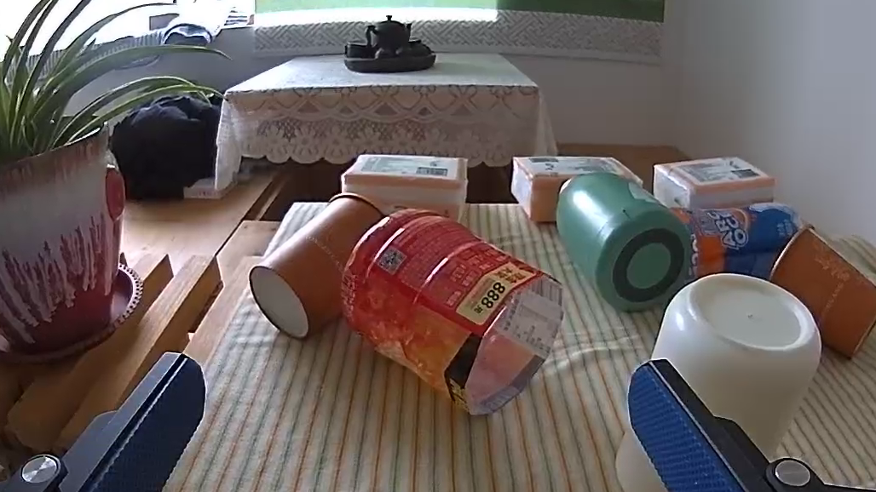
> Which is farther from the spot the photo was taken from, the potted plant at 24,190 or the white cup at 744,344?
The potted plant, it's more distant.
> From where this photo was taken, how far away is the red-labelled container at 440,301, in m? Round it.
Looks like 0.24 metres.
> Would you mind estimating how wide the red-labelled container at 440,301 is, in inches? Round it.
Roughly 3 inches.
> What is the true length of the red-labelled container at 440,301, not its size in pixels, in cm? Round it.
It comes to about 12 centimetres.
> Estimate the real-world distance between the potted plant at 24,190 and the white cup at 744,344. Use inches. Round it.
~14 inches
